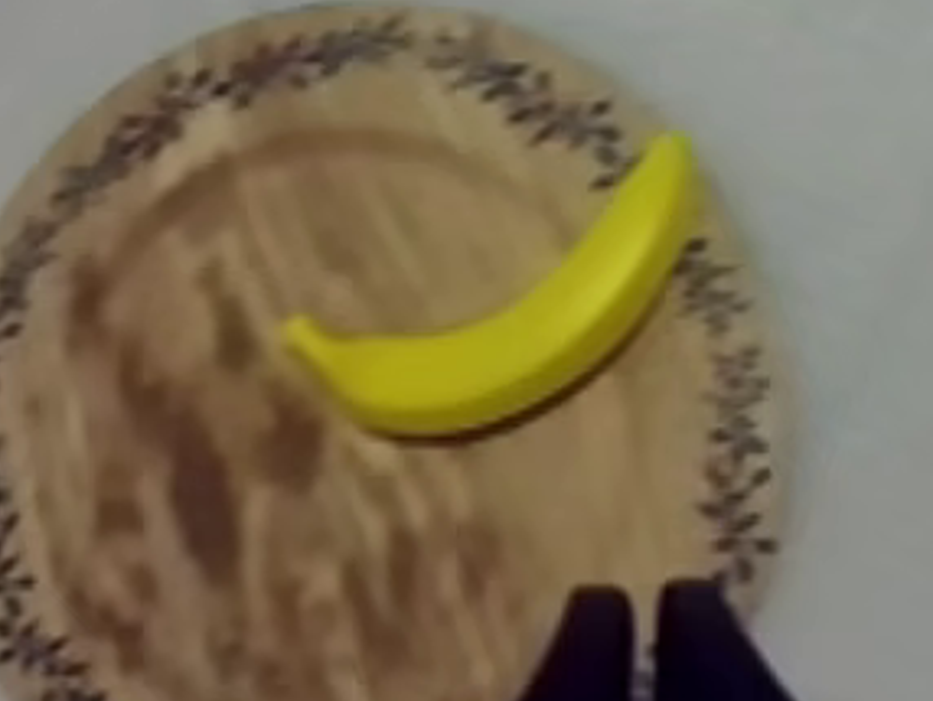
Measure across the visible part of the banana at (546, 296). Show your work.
Physical size ~ 13.2 cm
Opposite edges: (336, 400), (693, 224)
Size in pixels = sqrt((693 - 336)**2 + (400 - 224)**2) = 398 px
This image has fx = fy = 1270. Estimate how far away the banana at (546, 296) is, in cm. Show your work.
Depth = focal length * physical size / size in pixels = 1270 * 13.2 / 398 = 42.1 cm
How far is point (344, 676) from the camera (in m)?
0.401
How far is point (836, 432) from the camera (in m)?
0.416
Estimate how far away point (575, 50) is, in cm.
44.9
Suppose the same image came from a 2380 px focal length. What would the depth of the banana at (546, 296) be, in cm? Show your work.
Depth = focal length * physical size / size in pixels = 2380 * 13.2 / 398 = 78.9 cm
